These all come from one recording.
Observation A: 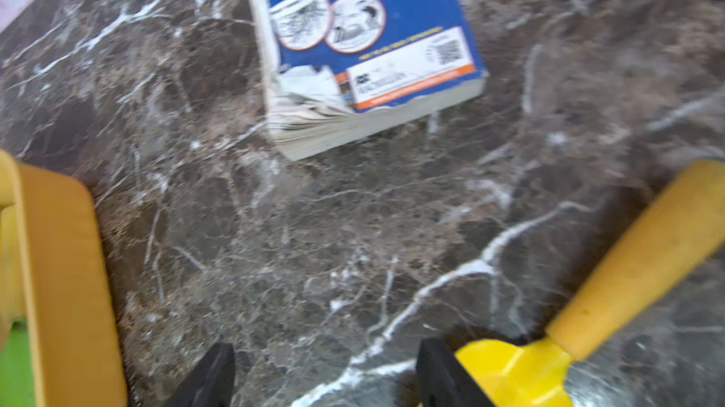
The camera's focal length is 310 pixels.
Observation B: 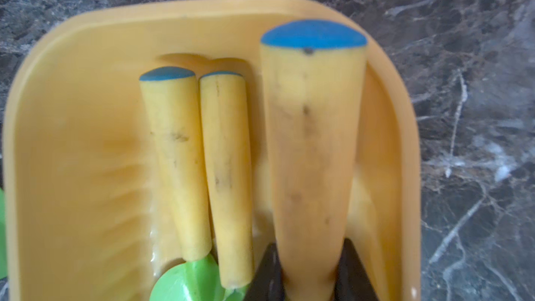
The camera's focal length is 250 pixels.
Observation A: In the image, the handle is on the right.
